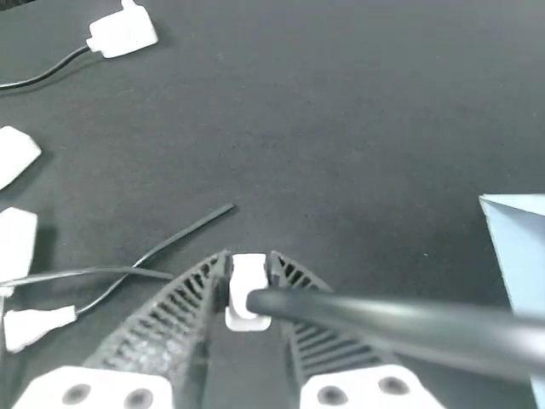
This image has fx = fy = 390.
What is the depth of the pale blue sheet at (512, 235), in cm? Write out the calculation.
True span: about 7.4 cm
Opposite edges: (512, 195), (512, 307)
Apparent span = 307 - 195 = 112 px
Depth = focal length * true span / apparent span = 390 * 7.4 / 112 = 25.8 cm
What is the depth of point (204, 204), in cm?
27.6
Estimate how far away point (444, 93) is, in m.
0.30
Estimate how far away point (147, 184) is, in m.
0.29
